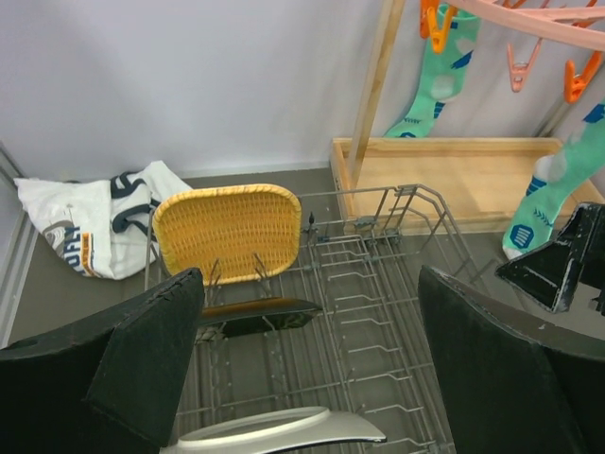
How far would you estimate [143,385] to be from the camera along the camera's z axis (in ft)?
0.318

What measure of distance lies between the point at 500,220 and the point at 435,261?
0.553 ft

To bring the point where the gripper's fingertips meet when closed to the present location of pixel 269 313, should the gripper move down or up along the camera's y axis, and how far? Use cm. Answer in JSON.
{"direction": "down", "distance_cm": 7.2}

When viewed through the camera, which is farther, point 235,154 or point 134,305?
point 235,154

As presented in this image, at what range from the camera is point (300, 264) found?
667 mm

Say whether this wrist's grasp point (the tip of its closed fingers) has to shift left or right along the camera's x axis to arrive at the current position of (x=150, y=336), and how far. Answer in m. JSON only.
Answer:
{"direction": "left", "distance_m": 0.044}

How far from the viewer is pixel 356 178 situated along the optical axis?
748 mm

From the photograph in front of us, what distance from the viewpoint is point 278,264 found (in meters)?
0.602

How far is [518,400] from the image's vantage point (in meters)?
0.076

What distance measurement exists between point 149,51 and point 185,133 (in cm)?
17.6

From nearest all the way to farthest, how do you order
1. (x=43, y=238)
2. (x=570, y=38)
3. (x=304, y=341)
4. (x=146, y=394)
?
(x=146, y=394) → (x=570, y=38) → (x=304, y=341) → (x=43, y=238)

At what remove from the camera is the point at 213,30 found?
0.598m

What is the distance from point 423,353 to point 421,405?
0.266 ft

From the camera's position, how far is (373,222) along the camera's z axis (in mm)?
676

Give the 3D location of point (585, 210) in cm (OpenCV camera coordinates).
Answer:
(23.0, -1.4, 30.2)

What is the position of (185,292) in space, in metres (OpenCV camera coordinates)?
(-0.043, 0.023, 0.129)

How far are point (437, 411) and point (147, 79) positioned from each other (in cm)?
71.8

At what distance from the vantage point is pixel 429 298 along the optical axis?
13.3 centimetres

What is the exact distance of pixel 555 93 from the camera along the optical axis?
0.848 metres

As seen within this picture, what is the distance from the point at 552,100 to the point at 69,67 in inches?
39.70

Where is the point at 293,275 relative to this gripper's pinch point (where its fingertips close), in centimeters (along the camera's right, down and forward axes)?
(-2.5, 6.6, 50.8)

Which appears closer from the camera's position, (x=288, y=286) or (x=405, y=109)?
(x=288, y=286)

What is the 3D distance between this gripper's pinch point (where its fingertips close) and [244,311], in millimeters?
273

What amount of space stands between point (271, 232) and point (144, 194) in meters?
0.319

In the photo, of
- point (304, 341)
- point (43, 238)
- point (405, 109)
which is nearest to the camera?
point (304, 341)

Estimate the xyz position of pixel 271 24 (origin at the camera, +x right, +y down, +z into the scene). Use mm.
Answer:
(-59, -337, 608)
